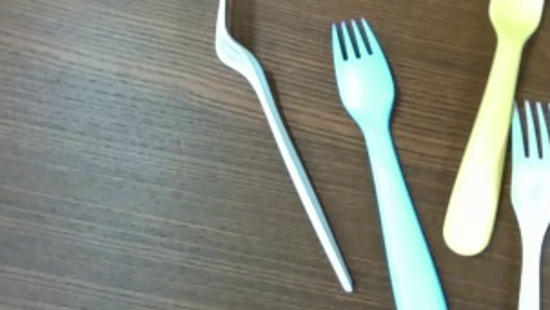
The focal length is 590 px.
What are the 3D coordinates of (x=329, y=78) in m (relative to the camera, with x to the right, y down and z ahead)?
(0.027, -0.037, 0.285)

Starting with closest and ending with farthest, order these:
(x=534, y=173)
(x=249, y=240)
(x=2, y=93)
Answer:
1. (x=534, y=173)
2. (x=249, y=240)
3. (x=2, y=93)

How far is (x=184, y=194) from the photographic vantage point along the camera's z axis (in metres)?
0.285

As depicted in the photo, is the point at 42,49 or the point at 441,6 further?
the point at 42,49

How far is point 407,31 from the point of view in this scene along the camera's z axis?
0.931 ft

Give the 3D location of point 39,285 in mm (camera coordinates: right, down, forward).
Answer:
(-108, 61, 286)

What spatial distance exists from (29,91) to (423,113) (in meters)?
0.193

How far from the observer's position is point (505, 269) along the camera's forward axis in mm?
262

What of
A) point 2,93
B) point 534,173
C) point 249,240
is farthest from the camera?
point 2,93

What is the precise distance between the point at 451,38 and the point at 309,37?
69mm

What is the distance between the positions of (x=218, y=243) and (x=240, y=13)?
0.113 metres

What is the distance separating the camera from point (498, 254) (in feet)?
0.863

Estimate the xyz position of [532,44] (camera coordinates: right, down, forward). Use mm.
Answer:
(126, -54, 275)

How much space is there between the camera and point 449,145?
0.273m

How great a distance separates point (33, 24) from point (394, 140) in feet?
0.621

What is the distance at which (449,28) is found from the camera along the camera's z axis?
11.08 inches

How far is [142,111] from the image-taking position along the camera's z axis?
11.55 inches

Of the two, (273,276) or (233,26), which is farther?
(233,26)

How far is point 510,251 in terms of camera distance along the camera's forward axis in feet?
0.862

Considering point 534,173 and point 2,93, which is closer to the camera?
point 534,173

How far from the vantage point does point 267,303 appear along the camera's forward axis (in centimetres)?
27.3

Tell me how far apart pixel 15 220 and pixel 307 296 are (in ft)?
0.470

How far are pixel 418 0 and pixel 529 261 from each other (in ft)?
0.445
